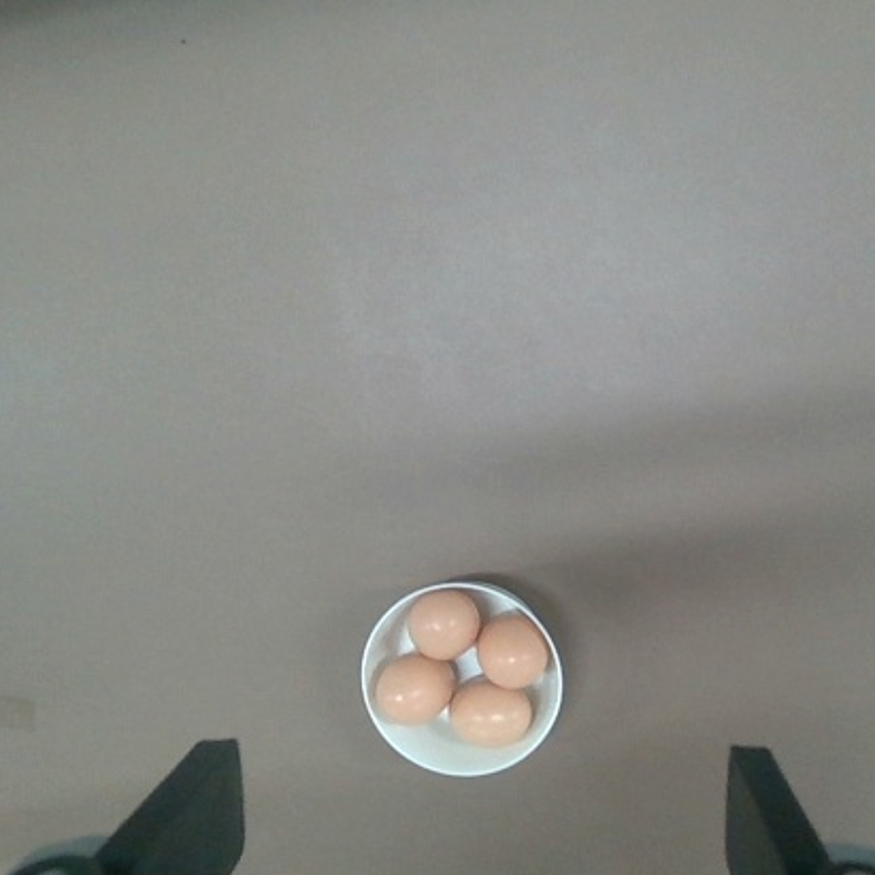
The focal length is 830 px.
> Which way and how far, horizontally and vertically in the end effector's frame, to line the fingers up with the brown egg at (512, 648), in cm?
0.7 centimeters to the left, 8.0 centimeters down.
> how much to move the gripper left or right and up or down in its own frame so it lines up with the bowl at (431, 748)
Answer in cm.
5.7 centimeters to the left, 15.0 centimeters down.
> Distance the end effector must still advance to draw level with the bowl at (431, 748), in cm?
32.1 centimeters.
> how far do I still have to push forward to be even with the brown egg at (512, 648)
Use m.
0.301 meters.
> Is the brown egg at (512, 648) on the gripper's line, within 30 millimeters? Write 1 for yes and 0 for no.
0
